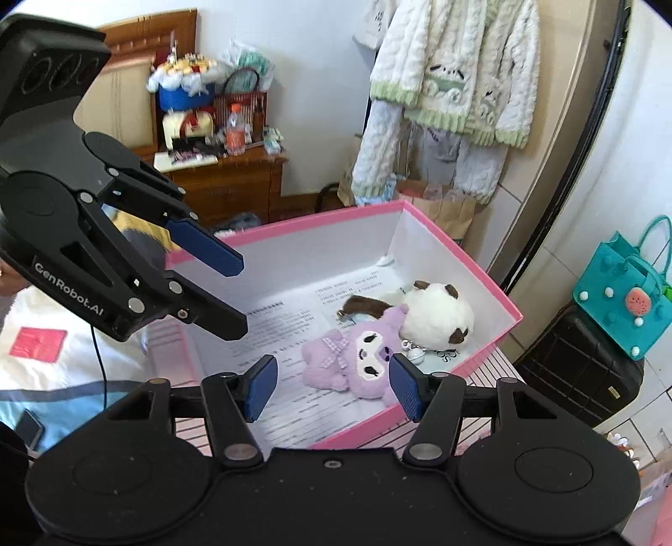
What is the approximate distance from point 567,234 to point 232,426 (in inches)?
42.65

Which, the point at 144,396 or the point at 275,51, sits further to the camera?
the point at 275,51

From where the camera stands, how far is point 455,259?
0.33 metres

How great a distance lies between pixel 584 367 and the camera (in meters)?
0.64

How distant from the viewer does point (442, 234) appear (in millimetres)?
341

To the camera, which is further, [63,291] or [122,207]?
[122,207]

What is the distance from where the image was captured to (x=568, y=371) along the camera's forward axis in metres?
0.69

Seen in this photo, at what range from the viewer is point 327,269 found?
0.40m

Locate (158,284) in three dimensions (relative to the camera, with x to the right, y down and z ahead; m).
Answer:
(-0.074, -0.003, 0.119)

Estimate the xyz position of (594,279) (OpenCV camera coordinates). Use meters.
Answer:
(0.686, -0.032, 0.605)

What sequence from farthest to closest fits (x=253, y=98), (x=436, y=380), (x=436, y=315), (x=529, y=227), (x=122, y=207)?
(x=529, y=227), (x=253, y=98), (x=436, y=315), (x=122, y=207), (x=436, y=380)

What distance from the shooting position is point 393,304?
0.37m

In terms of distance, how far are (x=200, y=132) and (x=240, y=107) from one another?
173mm

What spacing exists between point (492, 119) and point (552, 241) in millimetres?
446

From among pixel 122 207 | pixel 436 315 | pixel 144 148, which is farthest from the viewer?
pixel 144 148

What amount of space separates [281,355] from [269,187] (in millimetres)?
879

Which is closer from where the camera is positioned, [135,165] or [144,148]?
[135,165]

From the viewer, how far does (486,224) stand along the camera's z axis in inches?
47.01

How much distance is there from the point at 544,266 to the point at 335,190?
110.6cm

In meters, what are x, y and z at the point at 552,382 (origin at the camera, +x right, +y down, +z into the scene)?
(0.659, 0.272, 0.741)

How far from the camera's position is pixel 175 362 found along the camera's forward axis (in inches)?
12.07

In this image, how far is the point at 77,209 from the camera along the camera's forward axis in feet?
0.34

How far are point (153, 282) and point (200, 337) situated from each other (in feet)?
0.74
